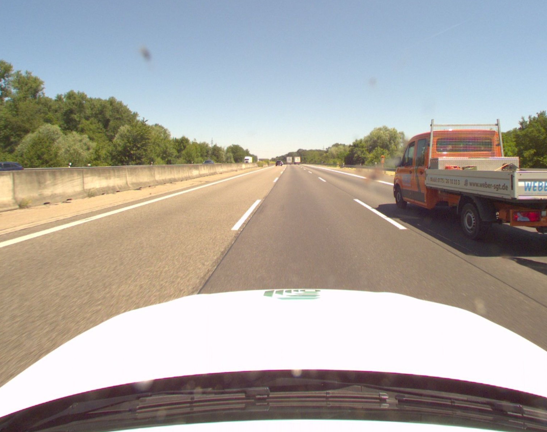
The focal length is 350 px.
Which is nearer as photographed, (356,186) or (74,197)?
(74,197)

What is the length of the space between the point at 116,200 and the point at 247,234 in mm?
8088

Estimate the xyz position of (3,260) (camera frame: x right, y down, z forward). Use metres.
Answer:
(-4.10, 0.63, 5.73)

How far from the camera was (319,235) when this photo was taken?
23.3ft

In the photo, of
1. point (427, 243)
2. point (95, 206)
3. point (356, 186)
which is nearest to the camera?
point (427, 243)

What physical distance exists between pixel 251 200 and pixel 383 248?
302 inches

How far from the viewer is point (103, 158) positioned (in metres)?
66.5

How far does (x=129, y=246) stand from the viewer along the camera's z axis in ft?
21.2

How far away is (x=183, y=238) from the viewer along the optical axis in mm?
7047

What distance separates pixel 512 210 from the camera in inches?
213

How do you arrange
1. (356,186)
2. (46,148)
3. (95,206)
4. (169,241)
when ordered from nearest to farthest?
(169,241) < (95,206) < (356,186) < (46,148)

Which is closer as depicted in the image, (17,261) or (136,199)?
(17,261)

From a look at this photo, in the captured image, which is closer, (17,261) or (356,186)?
(17,261)

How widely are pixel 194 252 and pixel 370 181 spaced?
64.3ft

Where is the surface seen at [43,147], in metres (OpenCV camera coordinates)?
(-34.62, -10.43, 53.55)

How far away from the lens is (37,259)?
5782 mm

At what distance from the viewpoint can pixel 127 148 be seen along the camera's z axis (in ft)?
213

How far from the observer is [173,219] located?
9.18 m

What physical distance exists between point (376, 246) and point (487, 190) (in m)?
2.13

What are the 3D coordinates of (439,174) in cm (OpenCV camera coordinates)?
(387, -96, 793)

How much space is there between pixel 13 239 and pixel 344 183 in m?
17.1

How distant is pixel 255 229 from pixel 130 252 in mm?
2717

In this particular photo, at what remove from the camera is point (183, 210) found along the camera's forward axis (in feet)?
35.5
